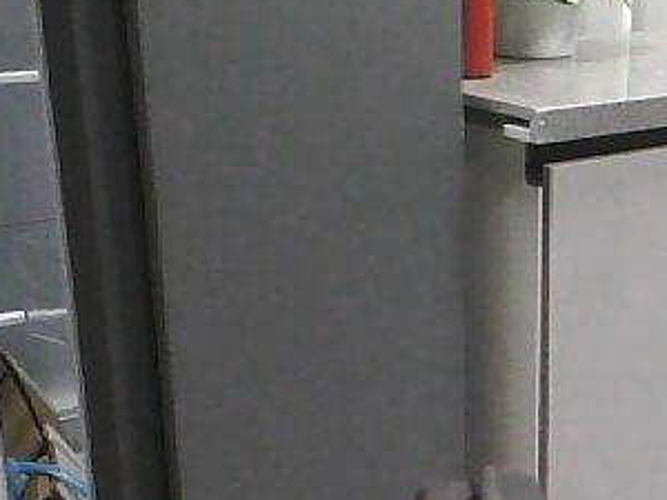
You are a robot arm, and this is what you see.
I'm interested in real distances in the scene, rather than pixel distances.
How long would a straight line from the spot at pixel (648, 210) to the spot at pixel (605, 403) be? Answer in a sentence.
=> The distance of the spot at pixel (648, 210) from the spot at pixel (605, 403) is about 0.9 feet.
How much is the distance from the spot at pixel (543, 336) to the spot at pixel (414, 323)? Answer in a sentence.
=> The spot at pixel (414, 323) lies at a distance from the spot at pixel (543, 336) of about 1.2 feet.
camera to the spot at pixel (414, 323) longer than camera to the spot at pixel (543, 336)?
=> nope
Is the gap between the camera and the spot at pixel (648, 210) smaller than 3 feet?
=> nope
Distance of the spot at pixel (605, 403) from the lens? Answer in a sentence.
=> The spot at pixel (605, 403) appears at a camera distance of 4.6 feet.
